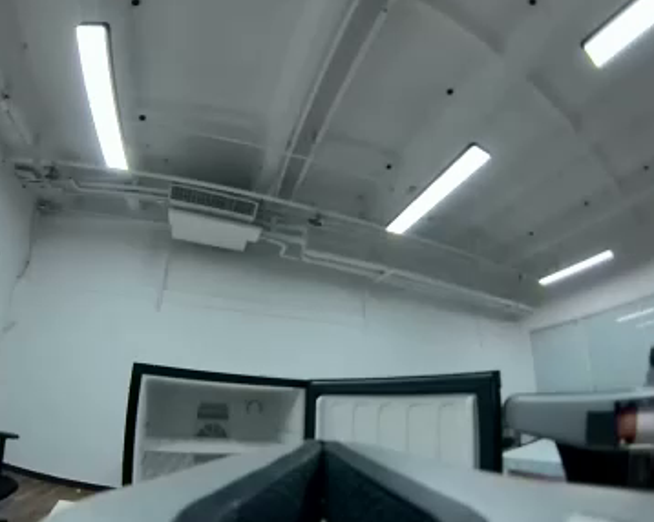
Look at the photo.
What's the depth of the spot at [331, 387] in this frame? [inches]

~22 inches

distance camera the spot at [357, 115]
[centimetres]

~263 centimetres

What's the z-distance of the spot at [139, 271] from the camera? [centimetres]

~285 centimetres

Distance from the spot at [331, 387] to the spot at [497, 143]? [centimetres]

~331 centimetres

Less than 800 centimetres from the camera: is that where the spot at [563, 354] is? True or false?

true

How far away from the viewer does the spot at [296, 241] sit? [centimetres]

~324 centimetres

